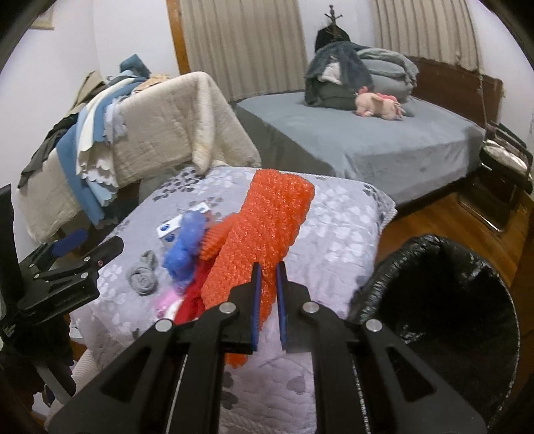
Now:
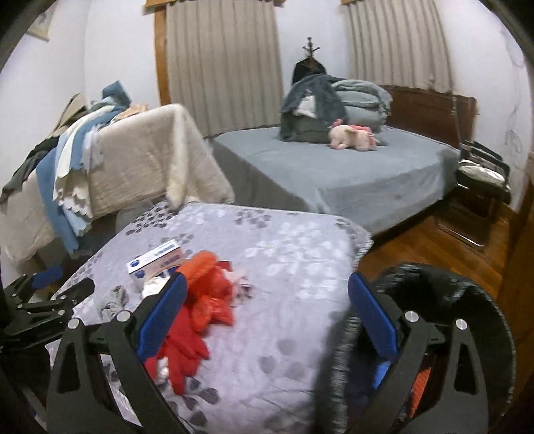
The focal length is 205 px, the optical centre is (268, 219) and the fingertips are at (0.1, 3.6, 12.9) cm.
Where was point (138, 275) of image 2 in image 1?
[168, 239]
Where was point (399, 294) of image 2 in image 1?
[421, 265]
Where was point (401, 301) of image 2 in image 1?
[422, 272]
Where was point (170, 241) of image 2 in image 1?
[200, 205]
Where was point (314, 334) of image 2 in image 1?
[340, 296]
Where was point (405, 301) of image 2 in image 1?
[425, 272]
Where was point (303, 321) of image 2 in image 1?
[330, 284]
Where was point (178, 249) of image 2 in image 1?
[208, 212]
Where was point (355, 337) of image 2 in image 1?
[379, 301]
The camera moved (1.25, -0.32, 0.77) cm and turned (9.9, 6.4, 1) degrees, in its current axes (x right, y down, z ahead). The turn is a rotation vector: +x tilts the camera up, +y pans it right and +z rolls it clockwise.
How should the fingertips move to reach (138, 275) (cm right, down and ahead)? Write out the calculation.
Same point in image 1: (168, 239)
Lens distortion: too large to triangulate
Depth ≈ 27.9 cm
Right of the camera ≈ -21.3 cm
Down from the camera ≈ 9.3 cm
Offset = (right, down, depth) - fingertips = (-21.3, 9.3, 27.9) - (0.1, 3.6, 12.9) = (-21.4, 5.7, 15.0) cm
If I closed now, would that point be between the fingertips? no
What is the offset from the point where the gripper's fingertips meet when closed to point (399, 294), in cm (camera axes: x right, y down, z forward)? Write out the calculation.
Same point in image 1: (421, 265)
Lens distortion: too large to triangulate
Depth ≈ 23.6 cm
Right of the camera ≈ 19.0 cm
Down from the camera ≈ 10.9 cm
Offset = (right, down, depth) - fingertips = (19.0, 10.9, 23.6) - (0.1, 3.6, 12.9) = (18.9, 7.3, 10.7) cm
If I closed now, would that point be between the fingertips? no
